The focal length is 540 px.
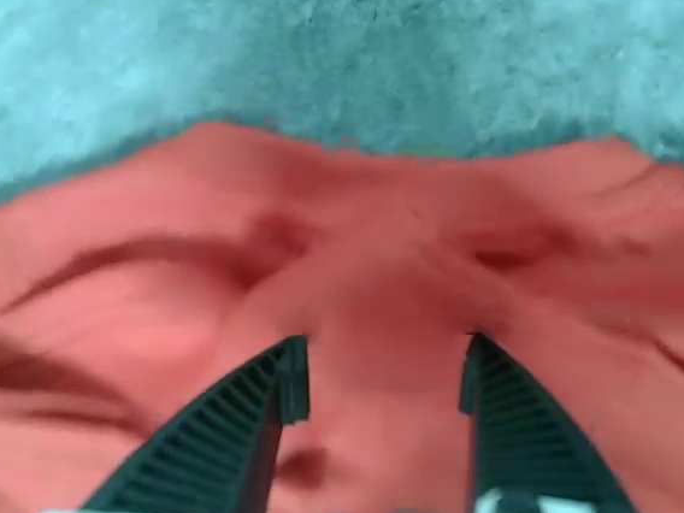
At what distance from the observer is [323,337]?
0.496 feet

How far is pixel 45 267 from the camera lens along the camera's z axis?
0.159m

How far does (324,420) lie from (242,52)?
10.8 cm

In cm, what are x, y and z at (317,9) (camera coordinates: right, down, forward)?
(-0.7, -6.8, 15.1)

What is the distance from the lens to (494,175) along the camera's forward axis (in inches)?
6.07

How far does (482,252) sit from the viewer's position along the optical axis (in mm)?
150

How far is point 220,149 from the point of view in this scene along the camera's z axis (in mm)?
156

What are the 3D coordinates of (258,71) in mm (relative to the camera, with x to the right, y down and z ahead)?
(-24, -53, 156)

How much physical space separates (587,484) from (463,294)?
71mm

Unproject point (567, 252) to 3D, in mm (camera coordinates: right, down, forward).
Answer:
(62, -1, 149)

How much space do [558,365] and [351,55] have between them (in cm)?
10.3

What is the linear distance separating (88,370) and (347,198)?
9.2 centimetres

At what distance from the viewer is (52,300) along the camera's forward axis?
156 millimetres

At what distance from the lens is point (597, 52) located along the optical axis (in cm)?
15.1

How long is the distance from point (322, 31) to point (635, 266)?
10.7 centimetres

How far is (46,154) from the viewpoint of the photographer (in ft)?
0.536

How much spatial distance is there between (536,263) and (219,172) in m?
0.093

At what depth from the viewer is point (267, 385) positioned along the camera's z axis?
113 millimetres
